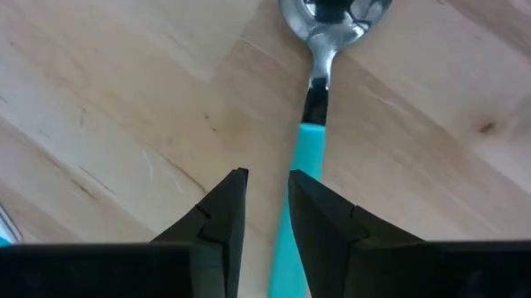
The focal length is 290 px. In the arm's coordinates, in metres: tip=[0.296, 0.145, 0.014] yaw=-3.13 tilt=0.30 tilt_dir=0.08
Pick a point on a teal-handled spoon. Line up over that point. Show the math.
Teal-handled spoon: pixel (311, 129)
Where the gripper would land: (286, 155)
Offset right in the image ≈ 0.011 m
Offset up in the image ≈ 0.018 m
Image right, in the arm's axes = (cos(yaw), sin(yaw)) = (cos(-3.13), sin(-3.13)) = (-1.000, -0.012)
Image up, in the arm's axes = (-sin(yaw), cos(yaw)) = (0.012, -1.000)
Move = offset right × image right + offset up × image up = 0.011 × (-1.000, -0.012) + 0.018 × (0.012, -1.000) = (-0.011, -0.018) m
Goal = tip + move = (0.296, 0.145) + (-0.011, -0.018) = (0.285, 0.127) m
Distance to move = √((-0.011)² + (-0.018)²) = 0.021 m
Already lined up (within 0.02 m)? 0.021 ≥ 0.02, so no
